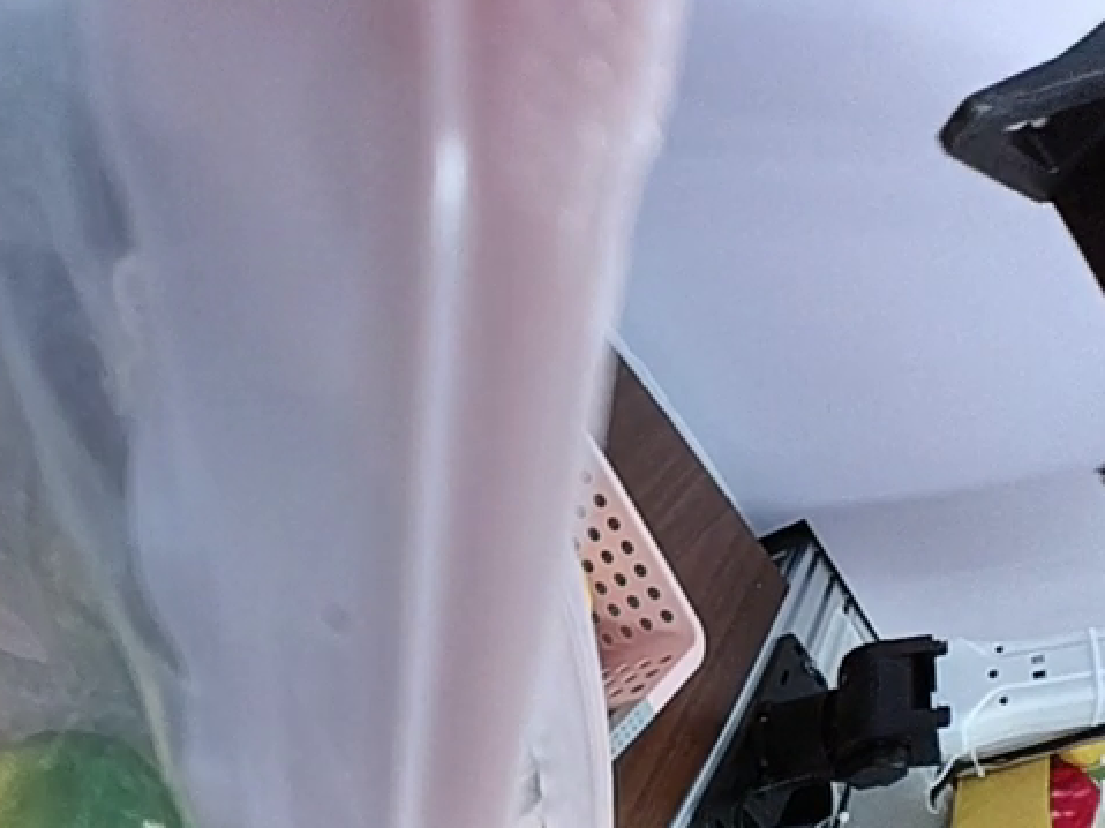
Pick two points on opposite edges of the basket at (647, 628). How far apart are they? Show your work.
Physical size ≈ 12.2 cm
Edge pixels: (617, 479), (663, 705)
Apparent size = √((663 - 617)² + (705 - 479)²) = 231 px
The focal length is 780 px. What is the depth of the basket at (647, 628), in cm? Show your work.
Depth = focal length × physical size / apparent size = 780 × 12.2 / 231 = 41.2 cm
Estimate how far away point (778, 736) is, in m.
0.483
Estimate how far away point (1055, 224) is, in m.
0.421
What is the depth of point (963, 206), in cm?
45.5
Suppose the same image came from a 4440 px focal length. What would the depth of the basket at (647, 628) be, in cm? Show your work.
Depth = focal length × physical size / apparent size = 4440 × 12.2 / 231 = 234.5 cm
